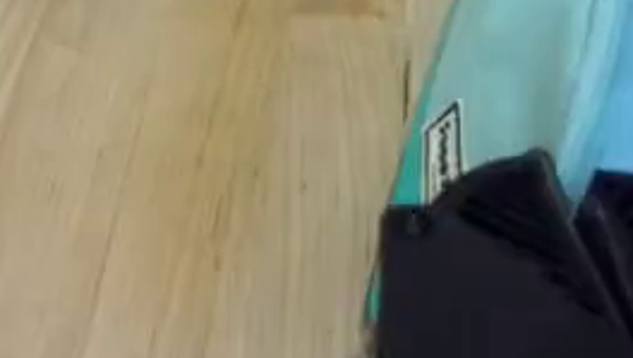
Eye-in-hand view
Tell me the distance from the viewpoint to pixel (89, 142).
30.2 centimeters
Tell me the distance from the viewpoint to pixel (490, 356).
11.4 centimeters
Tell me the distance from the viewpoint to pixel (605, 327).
11.7 centimeters
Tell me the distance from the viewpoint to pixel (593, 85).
20.7 centimeters
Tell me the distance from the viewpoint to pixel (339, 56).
33.0 centimeters
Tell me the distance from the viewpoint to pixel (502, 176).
16.4 centimeters
